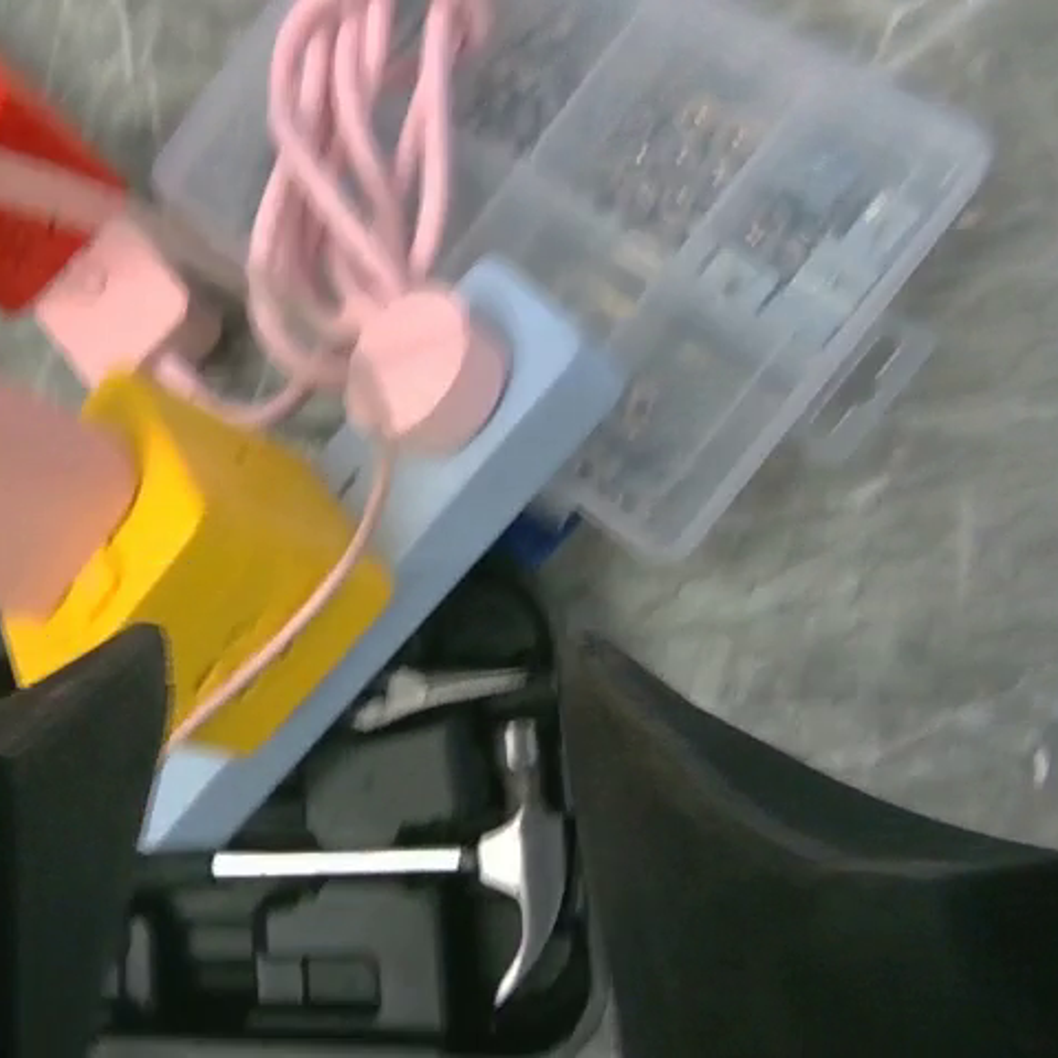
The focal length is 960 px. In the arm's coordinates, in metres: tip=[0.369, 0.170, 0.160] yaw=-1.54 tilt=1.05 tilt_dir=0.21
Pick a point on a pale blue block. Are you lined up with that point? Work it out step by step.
Pale blue block: at (461, 494)
Where the gripper would land if it went straight down: (519, 657)
Offset right in the image ≈ -0.001 m
Offset up in the image ≈ 0.036 m
Image right, in the arm's axes = (cos(yaw), sin(yaw)) = (cos(-1.54), sin(-1.54)) = (0.031, -1.000)
Image up, in the arm's axes = (-sin(yaw), cos(yaw)) = (1.000, 0.031)
Move = offset right × image right + offset up × image up = -0.001 × (0.031, -1.000) + 0.036 × (1.000, 0.031) = (0.036, 0.002) m
Goal = tip + move = (0.369, 0.170) + (0.036, 0.002) = (0.405, 0.172) m
Length of the move = √(0.036² + 0.002²) = 0.036 m
Lined up (within 0.02 m)? 0.036 ≥ 0.02, so no
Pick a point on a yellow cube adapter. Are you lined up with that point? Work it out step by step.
Yellow cube adapter: at (228, 541)
Where the gripper would land if it went straight down: (519, 657)
Offset right in the image ≈ -0.036 m
Offset up in the image ≈ 0.021 m
Image right, in the arm's axes = (cos(yaw), sin(yaw)) = (cos(-1.54), sin(-1.54)) = (0.031, -1.000)
Image up, in the arm's axes = (-sin(yaw), cos(yaw)) = (1.000, 0.031)
Move = offset right × image right + offset up × image up = -0.036 × (0.031, -1.000) + 0.021 × (1.000, 0.031) = (0.020, 0.037) m
Goal = tip + move = (0.369, 0.170) + (0.020, 0.037) = (0.389, 0.207) m
Length of the move = √(0.020² + 0.037²) = 0.042 m
Lined up (within 0.02 m)? 0.042 ≥ 0.02, so no
